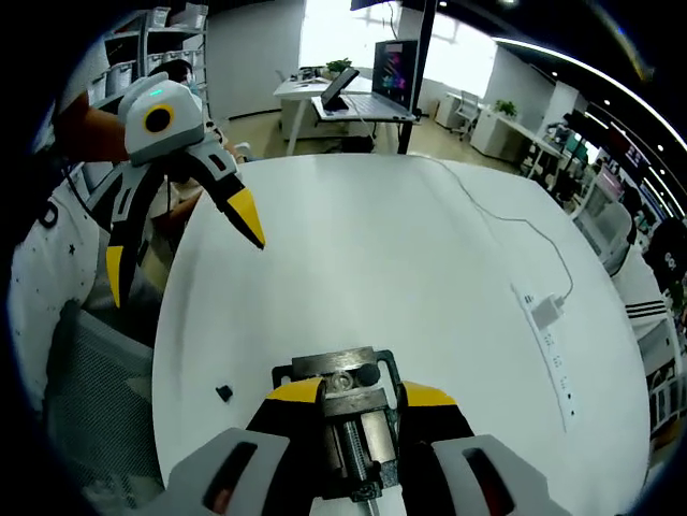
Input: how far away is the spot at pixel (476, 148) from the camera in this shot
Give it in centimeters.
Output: 285.9
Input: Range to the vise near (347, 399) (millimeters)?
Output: 178
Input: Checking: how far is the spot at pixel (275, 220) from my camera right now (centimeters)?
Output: 37.0
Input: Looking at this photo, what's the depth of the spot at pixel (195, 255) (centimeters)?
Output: 31.2
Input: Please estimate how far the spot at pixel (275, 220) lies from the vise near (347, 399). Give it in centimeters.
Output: 30.5
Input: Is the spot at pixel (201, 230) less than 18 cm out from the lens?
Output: No.
